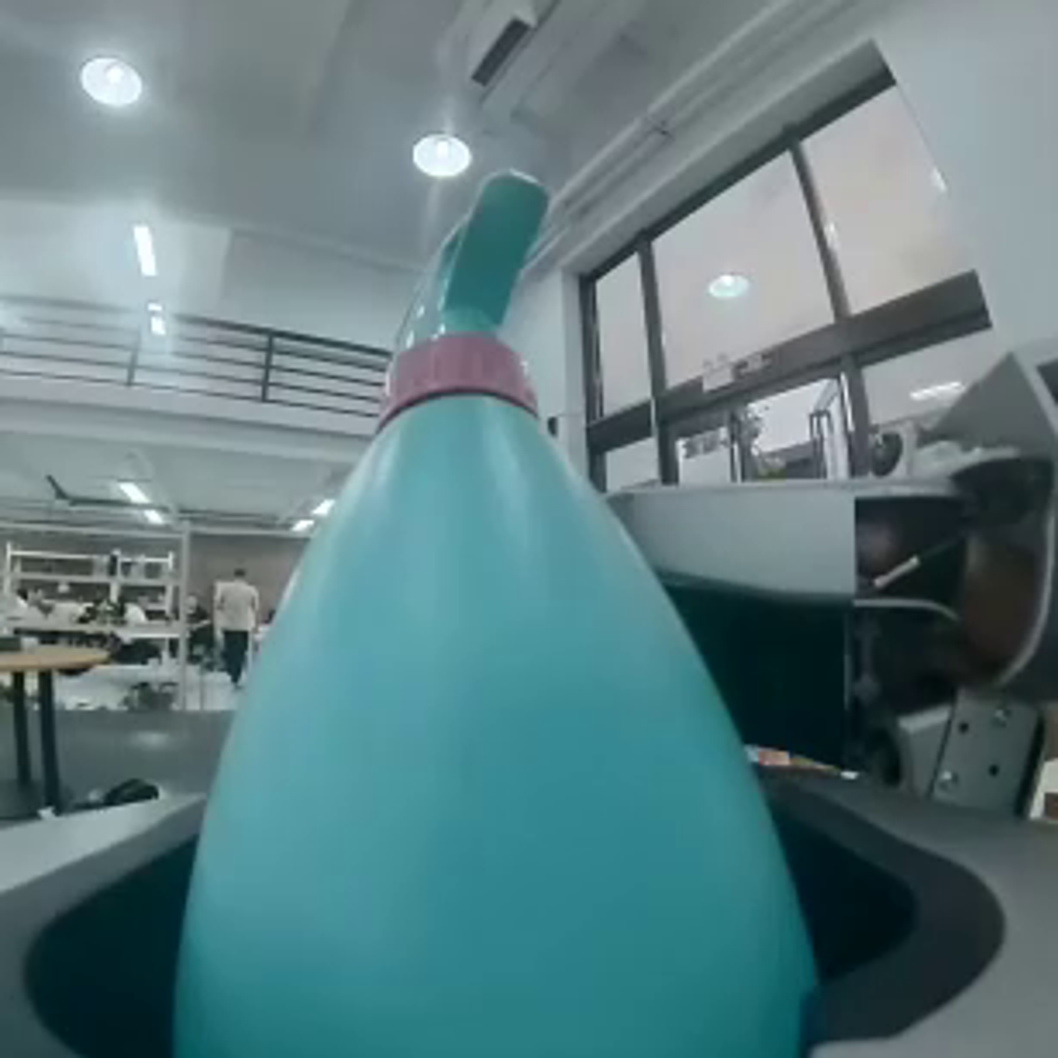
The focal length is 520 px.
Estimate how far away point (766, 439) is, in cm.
285.9
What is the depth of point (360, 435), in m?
4.515
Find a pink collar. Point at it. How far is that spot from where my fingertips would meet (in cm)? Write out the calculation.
Where the fingertips would meet: pixel (524, 775), depth ≈ 11.0 cm
Pink collar: pixel (460, 373), depth ≈ 9.6 cm
Forward = object depth − fingertip depth = 9.6 − 11.0 = -1.4 cm
Right of the fingertips ≈ -1.3 cm
Down from the fingertips ≈ -8.4 cm
Distance = √(forward² + right² + down²) = √((-1.4)² + (-1.3)² + (-8.4)²) = 8.6 cm
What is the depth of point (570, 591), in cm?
6.4
